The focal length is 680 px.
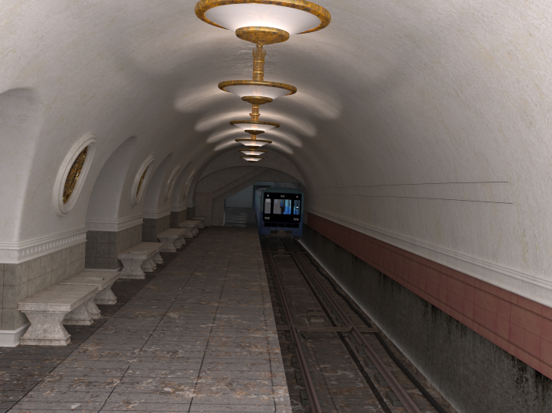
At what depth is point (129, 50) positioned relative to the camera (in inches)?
315

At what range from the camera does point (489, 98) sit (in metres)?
6.51

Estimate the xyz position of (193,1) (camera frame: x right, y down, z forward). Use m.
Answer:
(-0.85, -2.14, 7.11)

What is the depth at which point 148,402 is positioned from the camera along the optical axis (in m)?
6.23

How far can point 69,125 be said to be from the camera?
863 cm

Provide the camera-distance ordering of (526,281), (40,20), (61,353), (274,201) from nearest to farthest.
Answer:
(40,20)
(526,281)
(61,353)
(274,201)

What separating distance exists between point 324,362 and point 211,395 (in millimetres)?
6197

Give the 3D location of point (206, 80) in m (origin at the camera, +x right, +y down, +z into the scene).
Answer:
(-1.22, -2.22, 11.98)

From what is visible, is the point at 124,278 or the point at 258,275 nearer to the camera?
the point at 124,278

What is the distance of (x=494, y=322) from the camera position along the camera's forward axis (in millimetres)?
7817

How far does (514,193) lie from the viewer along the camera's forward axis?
22.9ft

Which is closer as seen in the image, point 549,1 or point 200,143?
point 549,1

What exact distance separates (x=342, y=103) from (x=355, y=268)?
7.66 m

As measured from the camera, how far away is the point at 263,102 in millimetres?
8632

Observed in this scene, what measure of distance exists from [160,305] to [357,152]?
5987mm

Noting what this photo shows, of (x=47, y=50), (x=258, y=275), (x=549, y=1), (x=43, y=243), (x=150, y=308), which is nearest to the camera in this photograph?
(x=549, y=1)

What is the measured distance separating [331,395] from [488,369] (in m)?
2.97

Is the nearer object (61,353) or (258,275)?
(61,353)

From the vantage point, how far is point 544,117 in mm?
5661

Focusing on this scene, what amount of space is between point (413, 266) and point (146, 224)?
1040 cm

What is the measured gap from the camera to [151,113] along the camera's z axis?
12.3 metres

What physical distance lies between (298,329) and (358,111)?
4998mm

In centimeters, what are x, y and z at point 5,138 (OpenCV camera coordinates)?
(-301, -76, 775)
